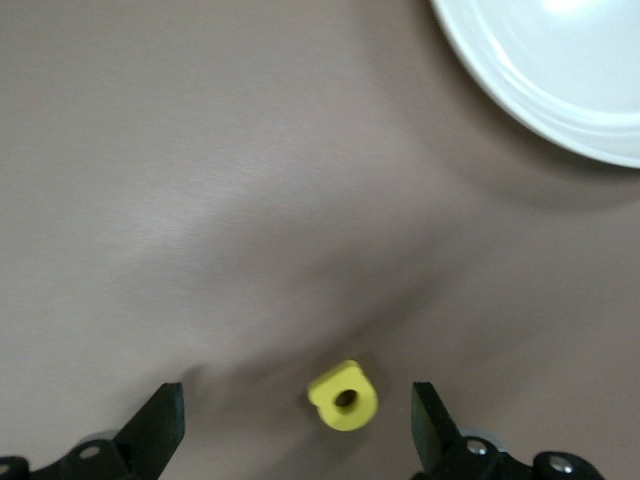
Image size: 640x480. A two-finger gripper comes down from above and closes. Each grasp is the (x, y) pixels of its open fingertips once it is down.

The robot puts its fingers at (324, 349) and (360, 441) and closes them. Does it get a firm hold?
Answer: Yes

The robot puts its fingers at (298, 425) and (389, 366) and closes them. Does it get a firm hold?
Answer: Yes

